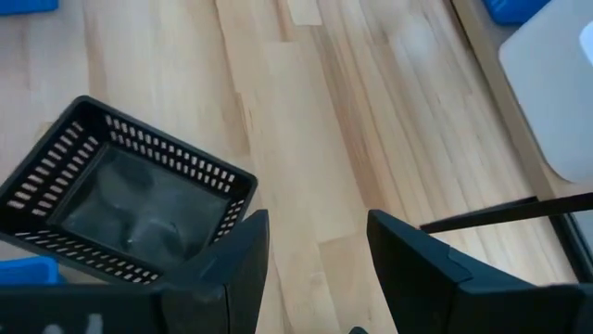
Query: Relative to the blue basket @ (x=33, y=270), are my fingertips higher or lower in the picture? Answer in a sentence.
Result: The fingertips are higher in the picture.
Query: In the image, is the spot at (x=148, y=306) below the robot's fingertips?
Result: Yes.
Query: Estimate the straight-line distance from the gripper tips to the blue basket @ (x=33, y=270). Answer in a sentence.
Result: The distance from the fingertips to the blue basket @ (x=33, y=270) is 203 mm.
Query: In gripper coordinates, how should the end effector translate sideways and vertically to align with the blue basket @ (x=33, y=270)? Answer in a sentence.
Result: The alignment correction needed for the blue basket @ (x=33, y=270) in the gripper's own frame is 179 mm to the left and 73 mm down.
